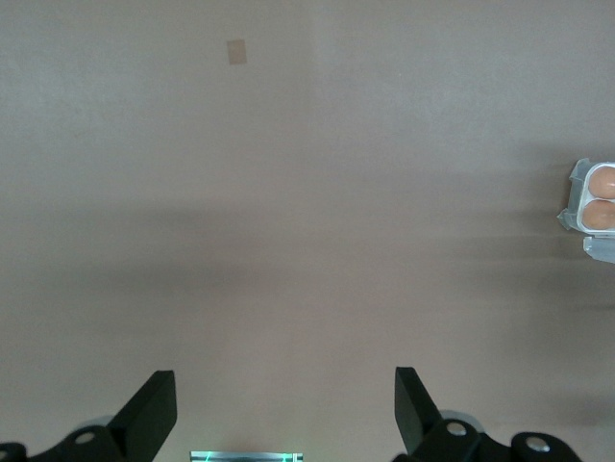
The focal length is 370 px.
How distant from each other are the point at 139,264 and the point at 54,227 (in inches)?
5.18

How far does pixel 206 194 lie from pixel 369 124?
249mm

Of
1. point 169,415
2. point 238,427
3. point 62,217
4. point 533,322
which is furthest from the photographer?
point 238,427

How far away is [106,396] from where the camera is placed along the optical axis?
1.989 ft

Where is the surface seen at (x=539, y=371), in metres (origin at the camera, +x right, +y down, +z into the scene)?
(0.377, 0.223, 0.607)

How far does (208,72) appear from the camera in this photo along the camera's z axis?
492 millimetres

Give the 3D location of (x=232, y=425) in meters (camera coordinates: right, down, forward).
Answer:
(-0.132, 0.321, 0.623)

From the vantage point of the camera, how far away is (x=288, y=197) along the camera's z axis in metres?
0.533

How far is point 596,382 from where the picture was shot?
0.613m

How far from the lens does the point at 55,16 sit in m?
0.474

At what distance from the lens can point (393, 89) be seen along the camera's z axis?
19.72 inches

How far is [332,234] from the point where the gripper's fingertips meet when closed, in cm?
39.1

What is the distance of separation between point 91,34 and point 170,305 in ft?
1.266

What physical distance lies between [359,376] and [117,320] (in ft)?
1.290

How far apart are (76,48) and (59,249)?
28.1 centimetres

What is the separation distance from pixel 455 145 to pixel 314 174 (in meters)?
0.202

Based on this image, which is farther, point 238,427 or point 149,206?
point 238,427

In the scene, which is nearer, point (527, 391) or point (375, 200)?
point (375, 200)

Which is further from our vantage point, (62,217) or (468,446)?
(62,217)

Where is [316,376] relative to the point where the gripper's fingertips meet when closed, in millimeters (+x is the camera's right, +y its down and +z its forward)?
(20, 167, 439)

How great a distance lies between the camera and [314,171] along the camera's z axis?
20.68 inches

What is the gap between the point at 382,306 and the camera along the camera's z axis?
0.576 m

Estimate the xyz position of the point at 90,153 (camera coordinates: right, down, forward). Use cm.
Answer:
(-30.6, -11.4, 51.4)

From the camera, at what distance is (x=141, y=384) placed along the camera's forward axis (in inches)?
23.69

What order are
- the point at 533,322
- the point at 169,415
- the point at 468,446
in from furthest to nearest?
the point at 533,322 → the point at 169,415 → the point at 468,446

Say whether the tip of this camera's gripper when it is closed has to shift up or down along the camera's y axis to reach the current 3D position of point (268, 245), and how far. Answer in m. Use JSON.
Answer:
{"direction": "up", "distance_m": 0.046}

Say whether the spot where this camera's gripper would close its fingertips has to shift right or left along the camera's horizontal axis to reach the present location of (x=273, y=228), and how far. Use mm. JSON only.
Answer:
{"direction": "left", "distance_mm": 44}
